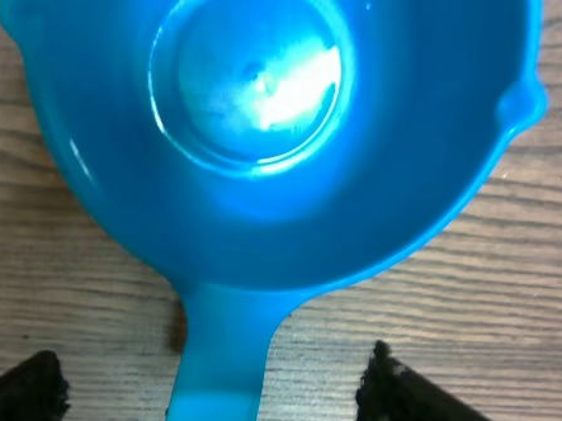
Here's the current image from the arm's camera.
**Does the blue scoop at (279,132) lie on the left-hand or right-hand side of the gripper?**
That's right.

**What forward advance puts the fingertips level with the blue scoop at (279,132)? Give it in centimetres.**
Looks like 4.5 centimetres.

